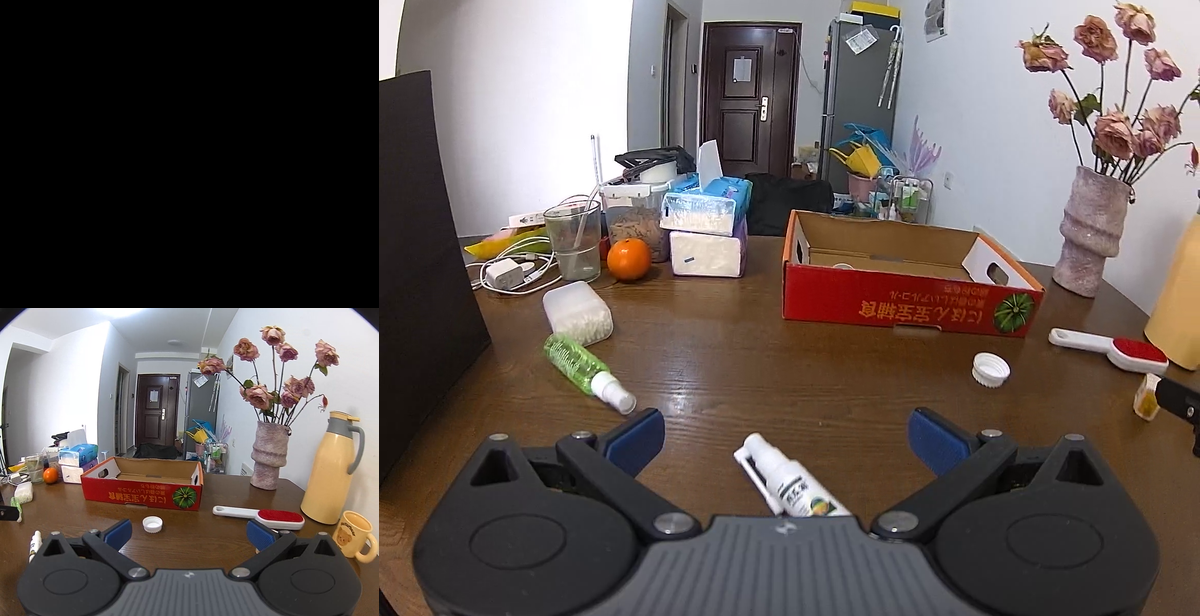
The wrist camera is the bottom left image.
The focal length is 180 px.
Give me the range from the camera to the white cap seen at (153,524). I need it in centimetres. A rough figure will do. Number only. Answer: 34
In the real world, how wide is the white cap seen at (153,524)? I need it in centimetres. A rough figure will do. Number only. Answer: 4
